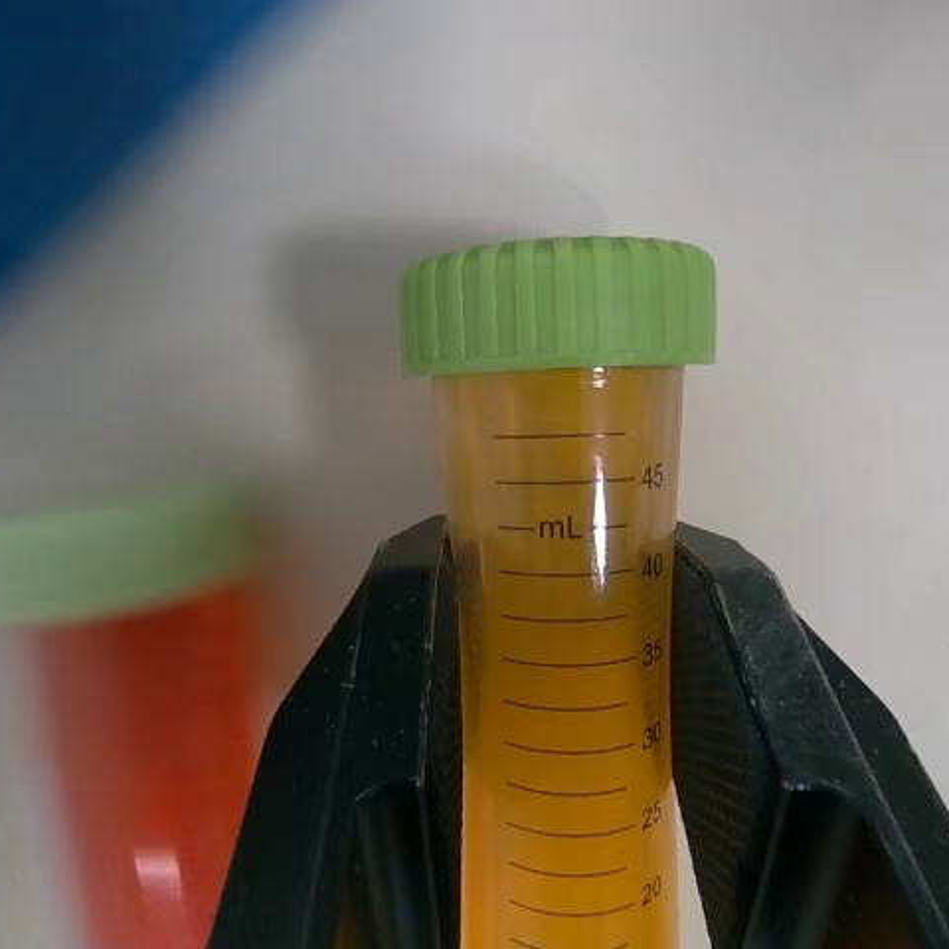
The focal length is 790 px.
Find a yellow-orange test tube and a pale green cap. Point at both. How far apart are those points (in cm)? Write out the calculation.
Yellow-orange test tube: pixel (558, 345), depth ≈ 7.6 cm
Pale green cap: pixel (550, 301), depth ≈ 7.5 cm
Offset in the image plane ≈ 0.4 cm
Depth offset = 7.6 - 7.5 = 0.1 cm
Distance = √(offset in the image plane² + depth offset²) = √(0.4² + 0.1²) = 0.4 cm
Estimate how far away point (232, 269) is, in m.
0.116
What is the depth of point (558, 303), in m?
0.075
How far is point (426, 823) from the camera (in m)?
0.061
